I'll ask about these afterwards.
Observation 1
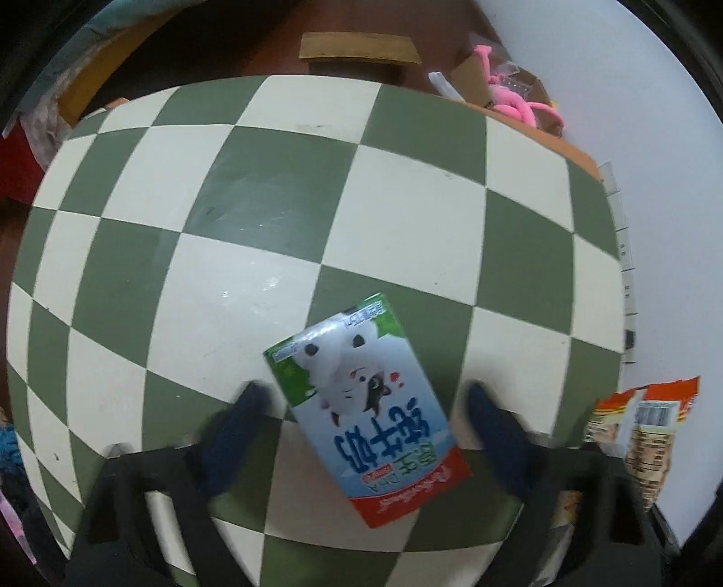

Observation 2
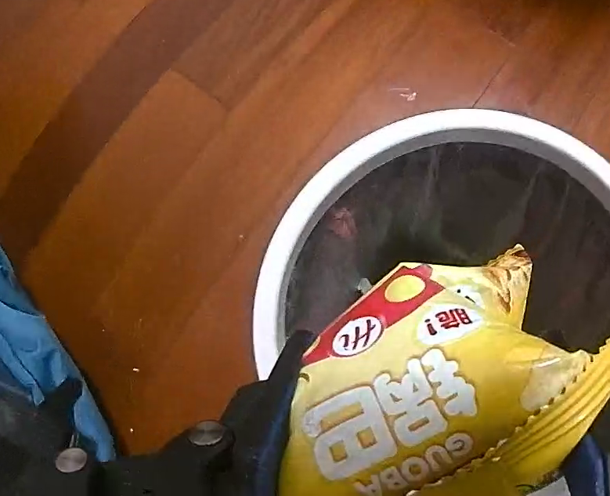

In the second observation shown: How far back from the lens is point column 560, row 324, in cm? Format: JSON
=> {"answer_cm": 34.4}
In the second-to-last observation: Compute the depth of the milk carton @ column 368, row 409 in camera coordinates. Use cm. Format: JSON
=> {"answer_cm": 9.9}
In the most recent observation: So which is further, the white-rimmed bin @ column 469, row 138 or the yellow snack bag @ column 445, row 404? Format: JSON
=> {"answer": "white-rimmed bin"}
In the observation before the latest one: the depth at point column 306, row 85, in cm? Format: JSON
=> {"answer_cm": 13.2}
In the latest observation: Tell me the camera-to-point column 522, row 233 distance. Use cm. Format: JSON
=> {"answer_cm": 34.5}
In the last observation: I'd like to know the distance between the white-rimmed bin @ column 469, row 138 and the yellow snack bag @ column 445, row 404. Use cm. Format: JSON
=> {"answer_cm": 21.7}
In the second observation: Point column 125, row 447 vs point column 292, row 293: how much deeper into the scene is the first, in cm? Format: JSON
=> {"answer_cm": 25.8}
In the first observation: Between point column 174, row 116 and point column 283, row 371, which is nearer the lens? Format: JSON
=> {"answer": "point column 283, row 371"}
